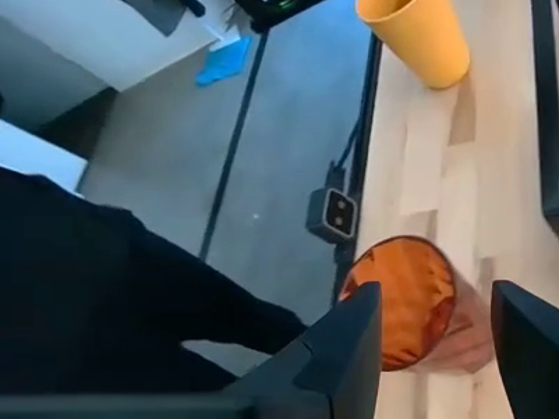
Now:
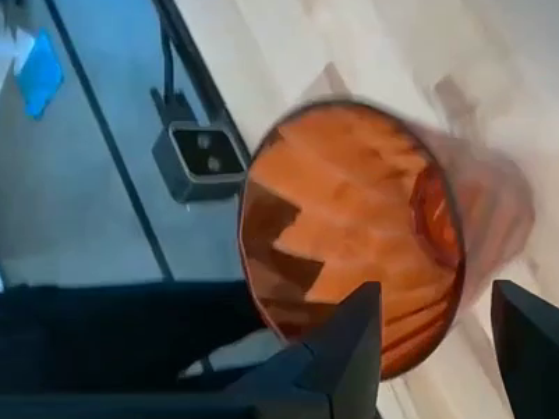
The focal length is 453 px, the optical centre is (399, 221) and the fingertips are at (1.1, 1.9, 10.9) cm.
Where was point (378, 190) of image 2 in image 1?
[420, 291]
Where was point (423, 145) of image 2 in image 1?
[454, 283]
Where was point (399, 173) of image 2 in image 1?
[436, 290]
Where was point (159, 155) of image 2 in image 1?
[313, 199]
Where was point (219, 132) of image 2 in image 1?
[351, 204]
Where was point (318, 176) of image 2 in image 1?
[395, 266]
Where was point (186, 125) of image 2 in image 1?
[338, 191]
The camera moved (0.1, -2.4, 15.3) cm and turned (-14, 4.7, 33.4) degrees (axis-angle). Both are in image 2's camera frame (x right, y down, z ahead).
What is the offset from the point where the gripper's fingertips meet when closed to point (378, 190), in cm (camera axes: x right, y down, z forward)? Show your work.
Same point in image 1: (420, 291)
Lens distortion: small
With the camera's turn undone = (420, 291) rotated by (14, -4.7, -33.4) degrees = (388, 173)
Disparity in y = 173 − 190 = -17 px
Pixels from centre = 173 − 221 = -48 px
Depth = (focal length × move down − pixels from centre × move ahead) / disparity = (453 × (-2.4) − (-48) × 15.3) / (-17) = (-1087.2 − (-734.4)) / (-17) = -352.8 / (-17) = 20.8 cm
Right of the camera = (x − centre x) × depth / focal length = (378 − 399) × 20.8 / 453 = -1.0 cm
Down from the camera = (y − centre y) × depth / focal length = (190 − 221) × 20.8 / 453 = -1.4 cm
From the fingertips = (right, down, depth) − fingertips = (-1.0, -1.4, 20.8) − (1.1, 1.9, 10.9) = (-2.1, -3.3, 9.9) cm
Between the fingers? no
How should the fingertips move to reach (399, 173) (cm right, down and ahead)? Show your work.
Same point in image 1: (436, 290)
Lens distortion: small
With the camera's turn undone = (436, 290) rotated by (14, -4.7, -33.4) degrees = (401, 164)
Disparity in y = 164 − 173 = -9 px, too small to triangulate
Estimated depth ≈ 22.6 cm
Right of the camera = (x − centre x) × depth / focal length = (399 − 399) × 22.6 / 453 = 0.0 cm
Down from the camera = (y − centre y) × depth / focal length = (173 − 221) × 22.6 / 453 = -2.4 cm
From the fingertips = (right, down, depth) − fingertips = (0.0, -2.4, 22.6) − (1.1, 1.9, 10.9) = (-1.1, -4.3, 11.7) cm
Between the fingers? no
